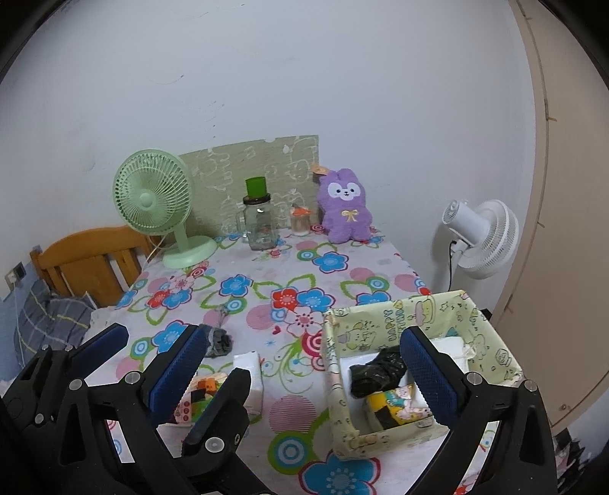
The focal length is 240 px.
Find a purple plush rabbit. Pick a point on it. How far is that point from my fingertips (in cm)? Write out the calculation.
Where the fingertips would meet: pixel (304, 325), depth ≈ 12.9 cm
Purple plush rabbit: pixel (346, 205), depth ≈ 59.9 cm
Forward = object depth - fingertip depth = 59.9 - 12.9 = 47.0 cm
Right of the fingertips ≈ 11.4 cm
Down from the fingertips ≈ -18.2 cm
Straight-line distance = sqrt(forward^2 + right^2 + down^2) = sqrt(47.0^2 + 11.4^2 + (-18.2)^2) = 51.7 cm
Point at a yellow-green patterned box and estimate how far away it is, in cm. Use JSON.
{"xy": [392, 318], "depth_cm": 26.5}
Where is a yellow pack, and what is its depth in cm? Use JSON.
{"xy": [398, 409], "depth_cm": 20.1}
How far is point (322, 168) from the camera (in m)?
0.650
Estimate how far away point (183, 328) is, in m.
0.382
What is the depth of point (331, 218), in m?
0.610
